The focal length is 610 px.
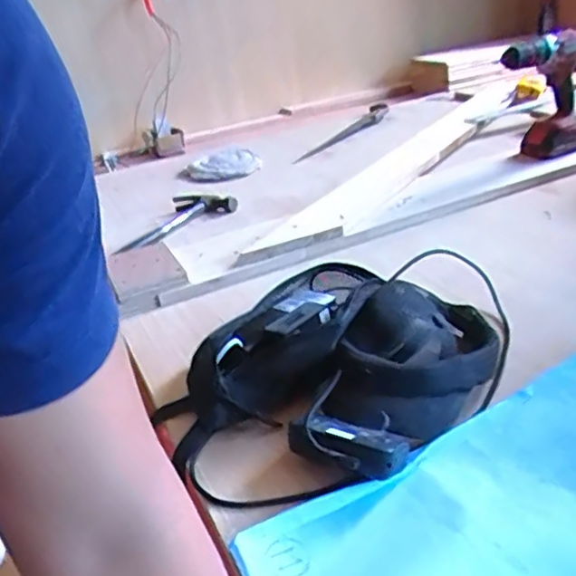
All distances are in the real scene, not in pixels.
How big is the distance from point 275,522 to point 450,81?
2.16 m

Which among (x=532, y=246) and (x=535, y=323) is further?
(x=532, y=246)

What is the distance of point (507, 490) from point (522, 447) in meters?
0.05

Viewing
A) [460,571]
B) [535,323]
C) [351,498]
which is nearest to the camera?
[460,571]

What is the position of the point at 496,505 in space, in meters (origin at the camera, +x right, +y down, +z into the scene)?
(0.165, 0.172, 0.483)

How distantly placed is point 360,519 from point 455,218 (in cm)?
60.9

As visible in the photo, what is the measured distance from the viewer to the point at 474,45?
6.851 feet

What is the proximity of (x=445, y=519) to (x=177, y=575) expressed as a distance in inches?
8.95

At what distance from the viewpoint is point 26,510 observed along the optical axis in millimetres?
308

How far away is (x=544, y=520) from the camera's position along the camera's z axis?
1.527 ft

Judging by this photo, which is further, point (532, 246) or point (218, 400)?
point (532, 246)

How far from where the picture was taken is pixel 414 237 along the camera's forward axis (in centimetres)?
101.1

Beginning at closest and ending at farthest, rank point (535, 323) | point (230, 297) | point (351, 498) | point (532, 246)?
point (351, 498)
point (535, 323)
point (230, 297)
point (532, 246)

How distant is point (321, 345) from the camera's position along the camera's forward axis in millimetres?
600

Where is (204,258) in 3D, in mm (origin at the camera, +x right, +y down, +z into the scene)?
(-136, -48, 989)

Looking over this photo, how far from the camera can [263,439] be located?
604mm

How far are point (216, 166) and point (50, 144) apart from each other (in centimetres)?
121.0

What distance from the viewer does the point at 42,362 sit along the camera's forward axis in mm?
274

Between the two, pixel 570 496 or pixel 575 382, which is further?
pixel 575 382

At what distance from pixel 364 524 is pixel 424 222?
0.62 m

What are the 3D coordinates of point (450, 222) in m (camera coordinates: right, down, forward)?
(0.260, -0.105, 0.975)

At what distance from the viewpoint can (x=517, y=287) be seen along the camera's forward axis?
79.7 cm

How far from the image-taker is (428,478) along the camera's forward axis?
51.2cm
